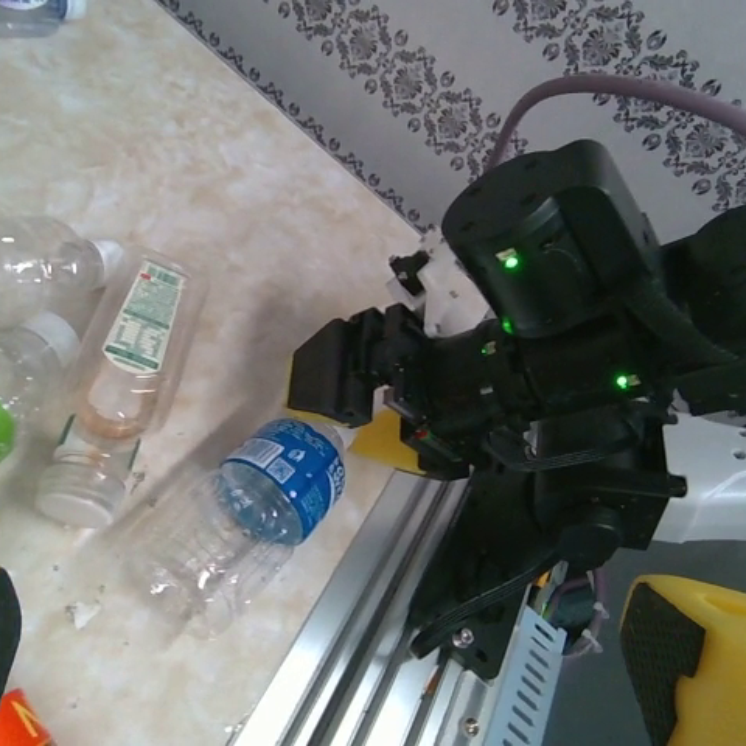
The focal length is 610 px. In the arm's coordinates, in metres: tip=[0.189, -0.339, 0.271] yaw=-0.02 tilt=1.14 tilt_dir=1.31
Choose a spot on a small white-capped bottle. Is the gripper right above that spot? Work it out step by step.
Small white-capped bottle: pixel (140, 334)
Going straight down, the gripper lands at: (58, 739)
Error right in the image ≈ -0.012 m, ignoring height (the point only appears right of the landing spot because of the viewpoint)
Error up in the image ≈ 0.188 m
Image right, in the arm's axes = (cos(yaw), sin(yaw)) = (cos(-0.02), sin(-0.02)) = (1.000, -0.020)
Image up, in the arm's axes = (-sin(yaw), cos(yaw)) = (0.020, 1.000)
Move = error right × image right + error up × image up = -0.012 × (1.000, -0.020) + 0.188 × (0.020, 1.000) = (-0.008, 0.188) m
New position = tip + move = (0.189, -0.339) + (-0.008, 0.188) = (0.181, -0.151) m
Length of the move = √((-0.008)² + 0.188²) = 0.188 m
Lined up (within 0.02 m)? 0.188 ≥ 0.02, so no
